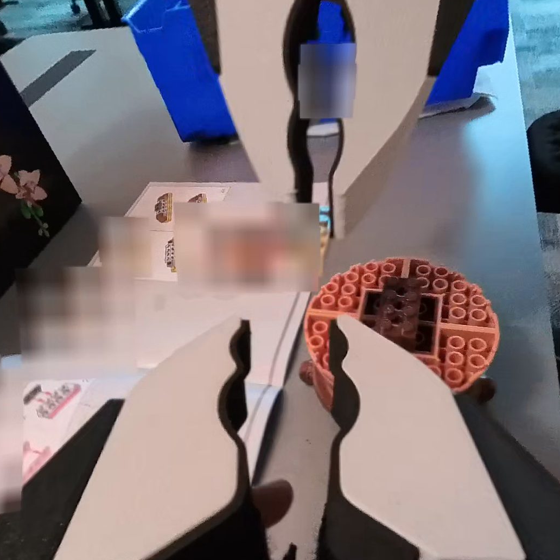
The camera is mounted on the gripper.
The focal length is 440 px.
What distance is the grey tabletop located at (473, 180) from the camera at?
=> 34.5 centimetres
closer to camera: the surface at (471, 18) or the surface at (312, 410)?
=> the surface at (312, 410)
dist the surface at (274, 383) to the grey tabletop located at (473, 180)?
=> 22.7 centimetres
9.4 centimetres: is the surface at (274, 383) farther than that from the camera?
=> yes
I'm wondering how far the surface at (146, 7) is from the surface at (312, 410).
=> 38.7 centimetres
